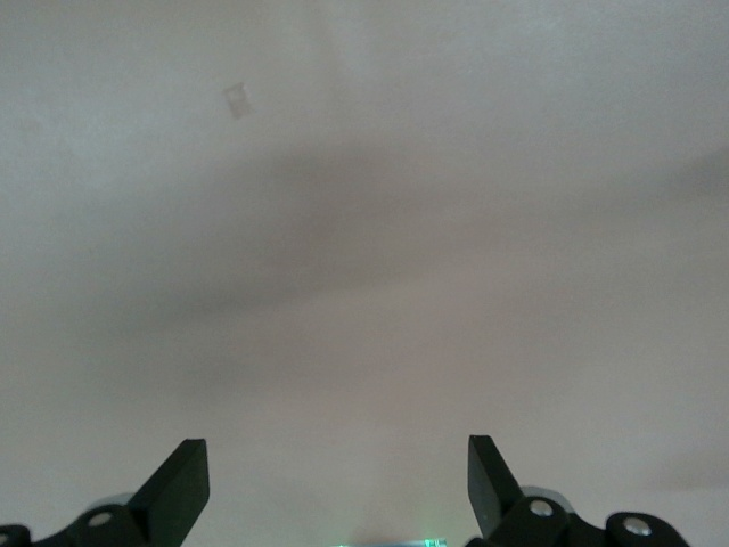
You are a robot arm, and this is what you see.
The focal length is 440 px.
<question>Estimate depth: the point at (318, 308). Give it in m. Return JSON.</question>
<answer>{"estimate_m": 0.505}</answer>
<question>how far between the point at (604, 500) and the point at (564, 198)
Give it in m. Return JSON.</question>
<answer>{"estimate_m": 0.425}</answer>
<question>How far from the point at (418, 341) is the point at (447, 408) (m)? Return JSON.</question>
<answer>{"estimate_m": 0.103}</answer>
